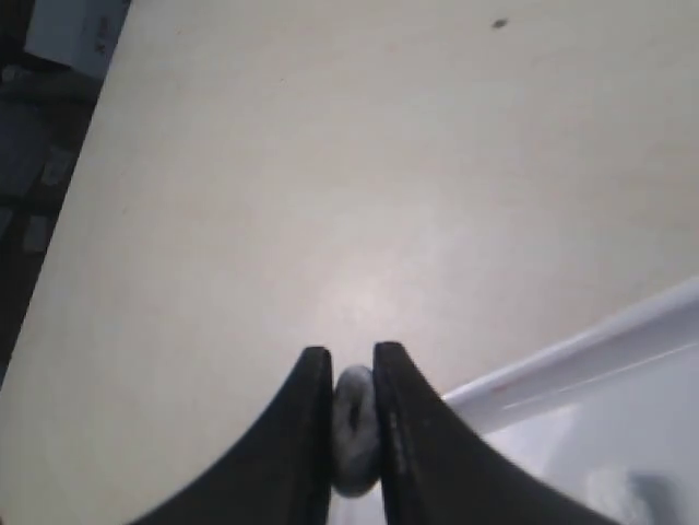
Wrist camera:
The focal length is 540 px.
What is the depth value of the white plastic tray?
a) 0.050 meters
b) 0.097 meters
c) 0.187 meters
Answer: c) 0.187 meters
